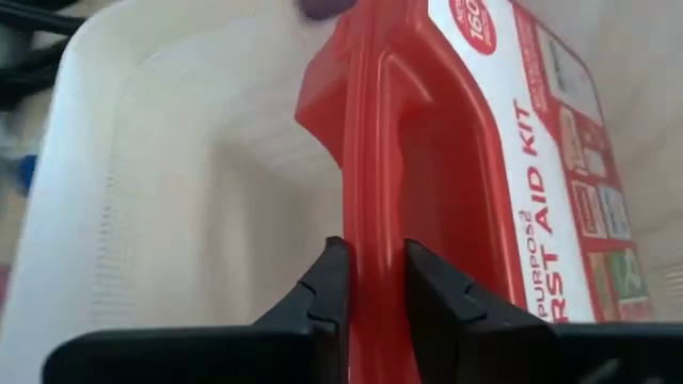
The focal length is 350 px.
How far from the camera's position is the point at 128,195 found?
0.513ft

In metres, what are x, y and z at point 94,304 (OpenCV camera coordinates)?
(-0.094, 0.041, 0.128)

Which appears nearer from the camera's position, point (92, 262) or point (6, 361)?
point (6, 361)

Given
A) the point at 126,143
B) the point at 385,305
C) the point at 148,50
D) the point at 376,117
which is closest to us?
the point at 385,305

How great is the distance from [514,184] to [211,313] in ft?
0.546

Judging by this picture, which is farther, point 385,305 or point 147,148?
point 147,148

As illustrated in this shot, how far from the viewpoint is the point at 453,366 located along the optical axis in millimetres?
63

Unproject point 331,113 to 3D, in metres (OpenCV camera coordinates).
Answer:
(-0.006, -0.035, 0.149)

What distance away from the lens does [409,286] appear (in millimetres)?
87

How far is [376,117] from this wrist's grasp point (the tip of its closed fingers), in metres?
0.043

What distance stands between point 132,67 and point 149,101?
0.061 feet

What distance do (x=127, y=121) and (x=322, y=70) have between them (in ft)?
0.329

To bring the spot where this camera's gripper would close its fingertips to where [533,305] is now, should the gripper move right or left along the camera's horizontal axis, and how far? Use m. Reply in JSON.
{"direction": "right", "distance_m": 0.055}

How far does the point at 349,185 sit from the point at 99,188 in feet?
0.364

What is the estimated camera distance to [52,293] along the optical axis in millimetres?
115

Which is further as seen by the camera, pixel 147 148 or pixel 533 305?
pixel 147 148

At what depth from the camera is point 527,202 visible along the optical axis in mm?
141

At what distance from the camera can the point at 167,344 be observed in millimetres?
35

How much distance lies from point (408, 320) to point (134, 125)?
161mm

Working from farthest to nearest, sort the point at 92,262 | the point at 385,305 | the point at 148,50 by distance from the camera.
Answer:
the point at 148,50
the point at 92,262
the point at 385,305

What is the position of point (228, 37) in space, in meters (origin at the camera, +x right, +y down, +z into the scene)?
(-0.074, -0.100, 0.218)

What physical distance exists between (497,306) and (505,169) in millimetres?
79

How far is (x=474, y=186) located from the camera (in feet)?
0.411

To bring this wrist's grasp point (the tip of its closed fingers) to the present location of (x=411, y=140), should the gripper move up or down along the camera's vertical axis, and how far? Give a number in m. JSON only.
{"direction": "up", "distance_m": 0.040}

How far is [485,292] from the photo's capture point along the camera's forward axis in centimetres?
7.0

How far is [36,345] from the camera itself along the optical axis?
108 mm

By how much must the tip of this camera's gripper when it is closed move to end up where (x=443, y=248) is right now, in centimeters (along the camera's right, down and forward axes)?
(2.5, 0.1, 1.8)
